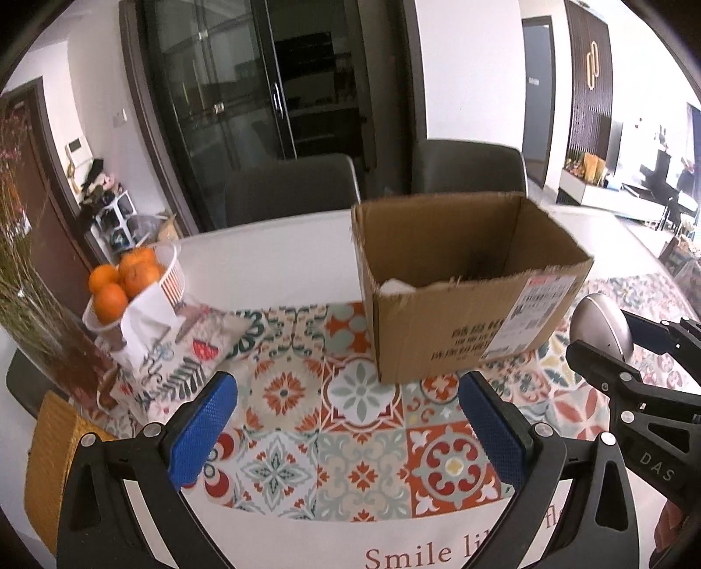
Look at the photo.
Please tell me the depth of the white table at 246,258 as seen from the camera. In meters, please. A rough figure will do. 0.52
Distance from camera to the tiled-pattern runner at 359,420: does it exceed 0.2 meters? yes
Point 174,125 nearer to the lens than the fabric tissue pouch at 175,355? no
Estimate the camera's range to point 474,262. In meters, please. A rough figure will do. 0.36
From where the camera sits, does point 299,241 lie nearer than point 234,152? yes
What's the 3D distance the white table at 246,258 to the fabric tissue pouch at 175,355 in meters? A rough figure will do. 0.28
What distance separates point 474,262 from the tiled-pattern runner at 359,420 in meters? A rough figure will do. 0.26
